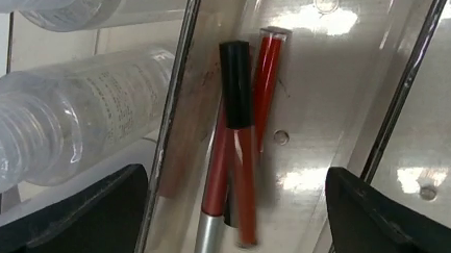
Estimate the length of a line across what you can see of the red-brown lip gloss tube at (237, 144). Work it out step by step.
Physical size: about 1.5 cm
Endpoints: (227, 145), (256, 143)
Apparent size = sqrt((256 - 227)^2 + (145 - 143)^2) = 29 px
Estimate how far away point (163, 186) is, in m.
0.178
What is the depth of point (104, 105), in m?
0.145
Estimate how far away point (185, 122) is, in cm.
18.0
